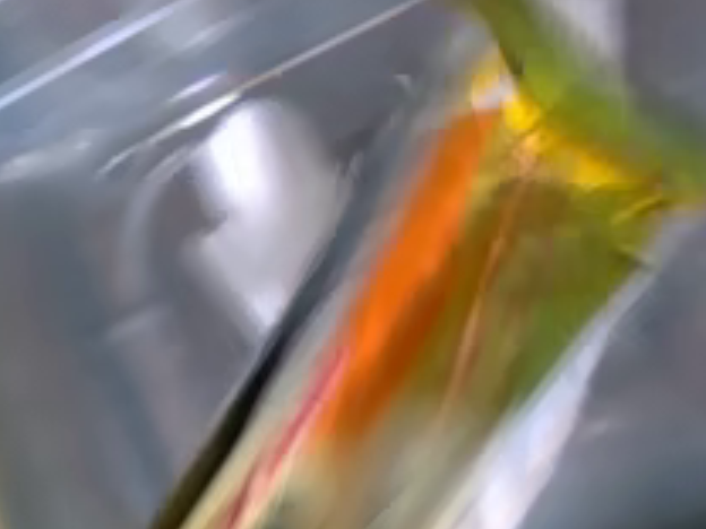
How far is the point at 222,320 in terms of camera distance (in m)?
0.216

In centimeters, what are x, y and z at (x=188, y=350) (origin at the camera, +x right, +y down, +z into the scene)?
(-3.3, 1.7, 21.8)

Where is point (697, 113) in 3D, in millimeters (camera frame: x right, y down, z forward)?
(58, -26, 194)

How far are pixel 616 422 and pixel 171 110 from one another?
10.1 cm

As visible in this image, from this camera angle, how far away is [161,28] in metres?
0.207

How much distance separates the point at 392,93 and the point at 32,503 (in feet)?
0.379

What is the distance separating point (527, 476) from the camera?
0.208m

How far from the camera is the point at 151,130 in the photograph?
8.22 inches

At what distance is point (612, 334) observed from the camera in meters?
0.203

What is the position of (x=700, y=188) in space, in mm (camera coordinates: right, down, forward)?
(59, -13, 195)

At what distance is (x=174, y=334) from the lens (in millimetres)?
218

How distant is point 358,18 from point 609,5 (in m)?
0.044

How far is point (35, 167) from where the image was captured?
217mm

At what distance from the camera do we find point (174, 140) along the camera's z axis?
0.684 ft

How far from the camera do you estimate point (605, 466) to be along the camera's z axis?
0.676 feet
